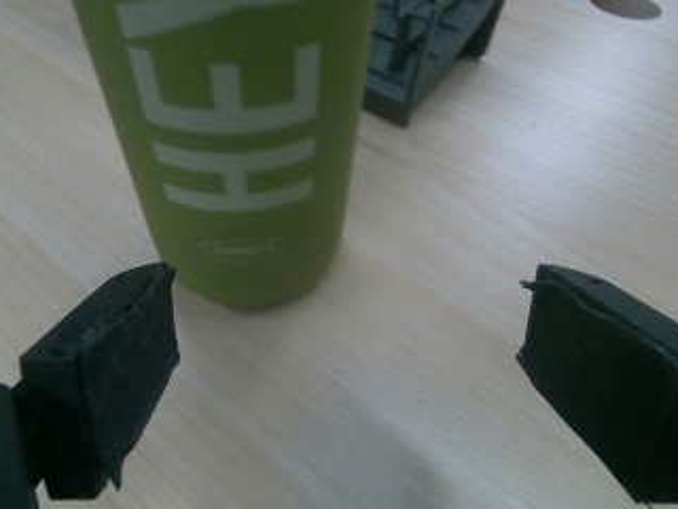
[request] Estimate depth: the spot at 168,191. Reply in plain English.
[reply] The camera sees the spot at 168,191 at a depth of 11.7cm.
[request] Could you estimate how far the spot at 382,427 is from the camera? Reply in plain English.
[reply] The spot at 382,427 lies at roughly 14.4cm from the camera.
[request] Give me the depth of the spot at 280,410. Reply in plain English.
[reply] The distance from the camera to the spot at 280,410 comes out to 14.4cm.
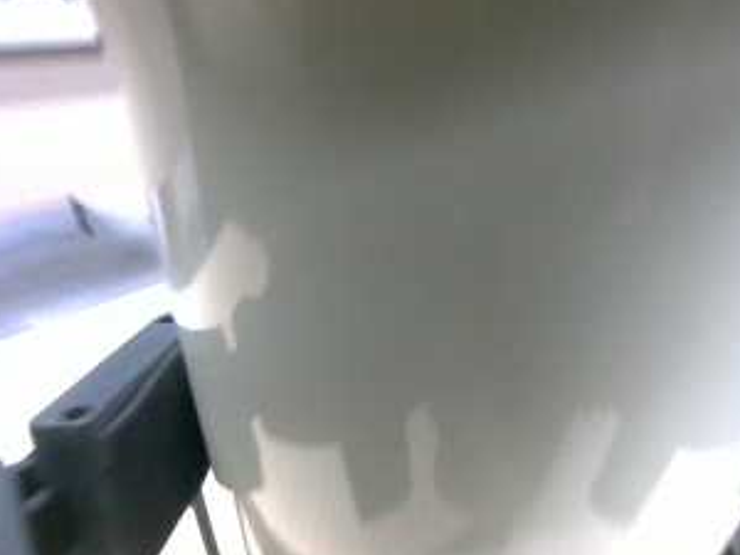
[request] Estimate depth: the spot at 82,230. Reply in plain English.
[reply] The camera sees the spot at 82,230 at a depth of 204.2cm.
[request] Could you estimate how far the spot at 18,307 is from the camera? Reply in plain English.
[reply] The spot at 18,307 lies at roughly 160.0cm from the camera.
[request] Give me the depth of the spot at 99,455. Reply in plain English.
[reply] The distance from the camera to the spot at 99,455 comes out to 6.4cm.
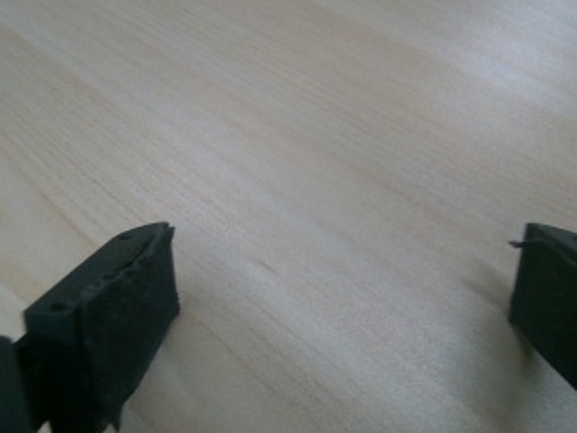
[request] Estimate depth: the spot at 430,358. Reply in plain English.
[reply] The camera sees the spot at 430,358 at a depth of 9.5cm.
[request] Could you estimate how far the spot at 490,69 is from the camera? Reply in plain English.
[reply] The spot at 490,69 lies at roughly 13.9cm from the camera.
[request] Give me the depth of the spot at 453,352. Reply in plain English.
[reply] The distance from the camera to the spot at 453,352 comes out to 9.5cm.
